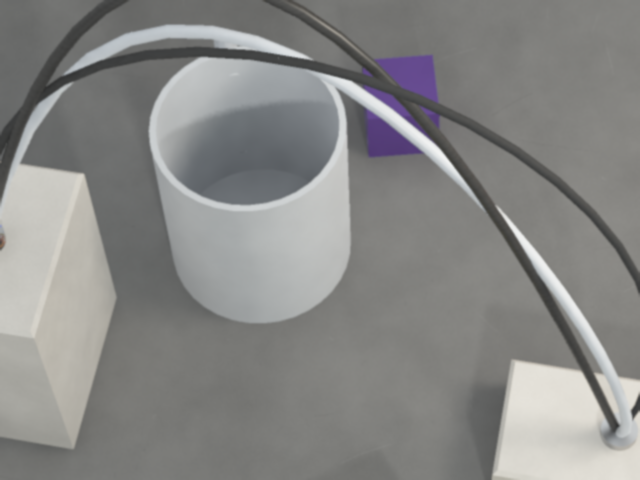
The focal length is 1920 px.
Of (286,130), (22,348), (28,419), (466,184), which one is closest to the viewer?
(466,184)

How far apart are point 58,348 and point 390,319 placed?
177 mm

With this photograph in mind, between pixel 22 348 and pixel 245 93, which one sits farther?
pixel 245 93

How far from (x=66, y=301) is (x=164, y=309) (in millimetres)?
103

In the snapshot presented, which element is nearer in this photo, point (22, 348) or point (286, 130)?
point (22, 348)

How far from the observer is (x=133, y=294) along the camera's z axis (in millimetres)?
965

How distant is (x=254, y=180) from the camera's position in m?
0.99

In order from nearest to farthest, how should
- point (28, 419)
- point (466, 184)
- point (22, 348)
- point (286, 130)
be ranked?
point (466, 184), point (22, 348), point (28, 419), point (286, 130)

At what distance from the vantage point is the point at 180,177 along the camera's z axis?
3.130 feet

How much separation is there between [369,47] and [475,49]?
5.7 centimetres

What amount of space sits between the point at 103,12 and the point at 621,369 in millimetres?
386

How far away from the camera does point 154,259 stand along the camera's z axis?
97.4 cm

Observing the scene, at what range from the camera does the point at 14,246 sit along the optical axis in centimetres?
84.0

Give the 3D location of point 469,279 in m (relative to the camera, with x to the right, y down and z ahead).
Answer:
(0.075, 0.020, 0.963)

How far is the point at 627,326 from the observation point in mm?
947

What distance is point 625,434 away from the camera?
86.9 cm

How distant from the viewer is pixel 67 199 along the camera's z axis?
0.85 metres

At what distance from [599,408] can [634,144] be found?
0.17 meters

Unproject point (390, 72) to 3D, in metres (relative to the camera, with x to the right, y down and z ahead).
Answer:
(0.036, -0.086, 0.982)

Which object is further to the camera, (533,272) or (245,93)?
(245,93)

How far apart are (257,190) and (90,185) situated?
0.09 m

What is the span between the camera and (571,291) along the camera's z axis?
95.7 cm

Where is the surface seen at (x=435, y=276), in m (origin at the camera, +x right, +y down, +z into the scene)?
(0.058, 0.018, 0.964)
